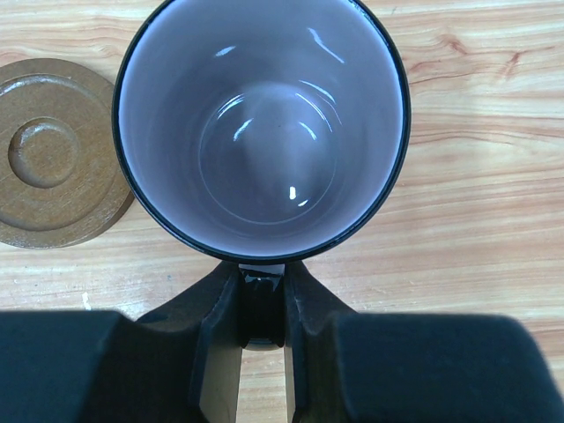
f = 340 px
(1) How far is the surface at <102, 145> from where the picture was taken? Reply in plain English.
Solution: Relative to the camera, the surface at <102, 145> sits at a depth of 196 millimetres.
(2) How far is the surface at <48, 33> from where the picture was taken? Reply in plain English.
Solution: Relative to the camera, the surface at <48, 33> sits at a depth of 206 millimetres.
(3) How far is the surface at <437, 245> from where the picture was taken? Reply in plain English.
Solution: Relative to the camera, the surface at <437, 245> sits at a depth of 207 millimetres.
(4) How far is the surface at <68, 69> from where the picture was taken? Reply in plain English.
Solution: Relative to the camera, the surface at <68, 69> sits at a depth of 196 millimetres.
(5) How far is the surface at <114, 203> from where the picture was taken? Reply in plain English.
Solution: Relative to the camera, the surface at <114, 203> sits at a depth of 194 millimetres.
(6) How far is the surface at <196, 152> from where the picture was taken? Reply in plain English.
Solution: Relative to the camera, the surface at <196, 152> sits at a depth of 139 millimetres.
